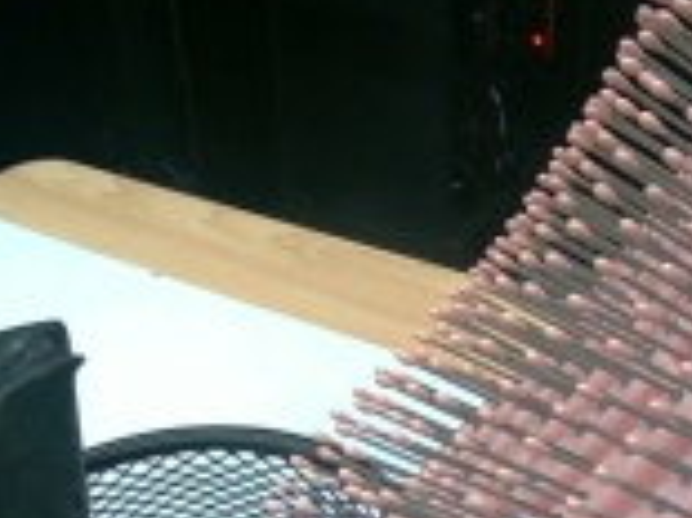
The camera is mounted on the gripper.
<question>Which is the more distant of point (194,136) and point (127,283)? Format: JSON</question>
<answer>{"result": "point (194,136)"}</answer>
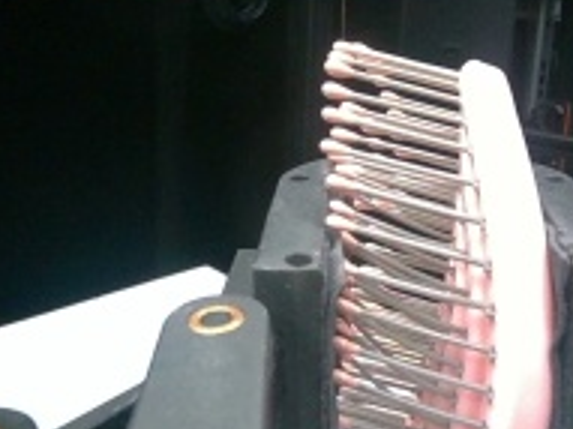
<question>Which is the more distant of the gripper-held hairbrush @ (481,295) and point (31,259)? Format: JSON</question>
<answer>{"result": "point (31,259)"}</answer>
